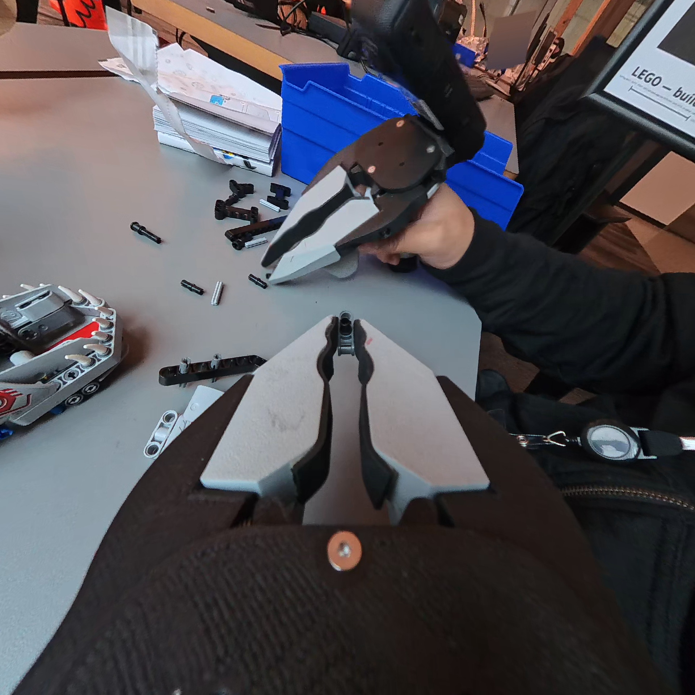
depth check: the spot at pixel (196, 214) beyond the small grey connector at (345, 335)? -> yes
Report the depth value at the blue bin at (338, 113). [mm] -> 308 mm
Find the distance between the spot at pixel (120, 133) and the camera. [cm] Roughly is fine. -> 32 cm
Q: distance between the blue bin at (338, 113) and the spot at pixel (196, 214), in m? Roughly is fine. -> 0.18 m
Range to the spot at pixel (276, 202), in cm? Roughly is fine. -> 32 cm
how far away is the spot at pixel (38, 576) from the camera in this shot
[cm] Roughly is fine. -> 11 cm
